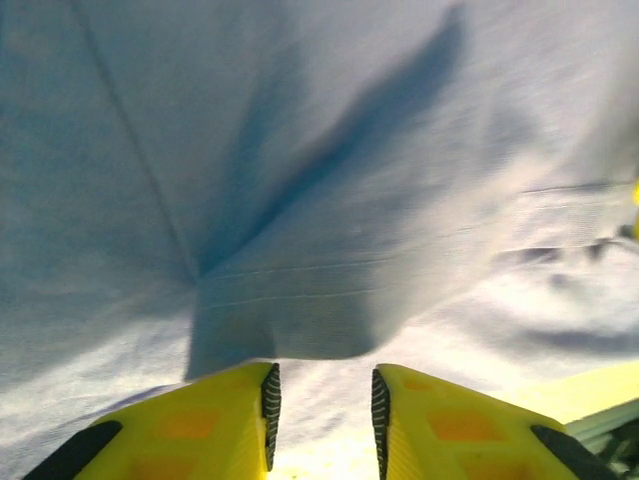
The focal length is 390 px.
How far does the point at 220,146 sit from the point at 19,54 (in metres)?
0.040

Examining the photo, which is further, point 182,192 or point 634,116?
point 634,116

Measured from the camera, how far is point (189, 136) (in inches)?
3.47

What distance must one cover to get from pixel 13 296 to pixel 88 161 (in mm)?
37

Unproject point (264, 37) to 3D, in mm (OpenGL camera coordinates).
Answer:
(-12, 44, -85)

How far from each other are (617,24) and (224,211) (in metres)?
0.133

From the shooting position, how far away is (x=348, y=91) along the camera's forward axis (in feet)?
0.326

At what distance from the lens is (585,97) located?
0.127 metres

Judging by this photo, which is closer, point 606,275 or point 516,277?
point 516,277

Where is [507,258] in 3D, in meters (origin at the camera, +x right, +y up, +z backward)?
(0.074, -0.007, -0.152)

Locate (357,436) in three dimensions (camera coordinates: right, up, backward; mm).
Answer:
(17, -87, -171)

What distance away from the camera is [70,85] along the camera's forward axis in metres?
0.075

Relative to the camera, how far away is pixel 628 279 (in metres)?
0.196

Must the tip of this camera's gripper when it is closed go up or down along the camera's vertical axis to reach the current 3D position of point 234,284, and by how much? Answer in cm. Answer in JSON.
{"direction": "up", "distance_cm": 2.2}

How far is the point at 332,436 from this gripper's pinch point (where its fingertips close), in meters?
0.083

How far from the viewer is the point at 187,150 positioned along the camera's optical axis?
8.9cm

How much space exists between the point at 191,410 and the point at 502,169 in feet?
0.358

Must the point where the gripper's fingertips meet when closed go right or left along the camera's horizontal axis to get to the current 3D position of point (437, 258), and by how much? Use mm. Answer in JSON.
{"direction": "right", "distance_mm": 38}

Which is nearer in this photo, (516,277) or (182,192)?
(182,192)

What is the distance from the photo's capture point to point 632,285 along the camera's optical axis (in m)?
0.201

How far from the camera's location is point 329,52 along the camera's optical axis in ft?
0.304

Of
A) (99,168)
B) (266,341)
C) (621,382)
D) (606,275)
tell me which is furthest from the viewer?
(621,382)

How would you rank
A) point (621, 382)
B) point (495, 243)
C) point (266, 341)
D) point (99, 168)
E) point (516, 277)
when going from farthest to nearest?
point (621, 382) > point (516, 277) > point (495, 243) > point (266, 341) > point (99, 168)

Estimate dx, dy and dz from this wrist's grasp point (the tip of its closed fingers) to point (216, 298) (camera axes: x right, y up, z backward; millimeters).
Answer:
(-29, 18, -12)

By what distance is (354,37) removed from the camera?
0.093 metres

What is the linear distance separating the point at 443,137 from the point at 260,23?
0.191ft

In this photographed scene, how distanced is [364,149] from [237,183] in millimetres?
35
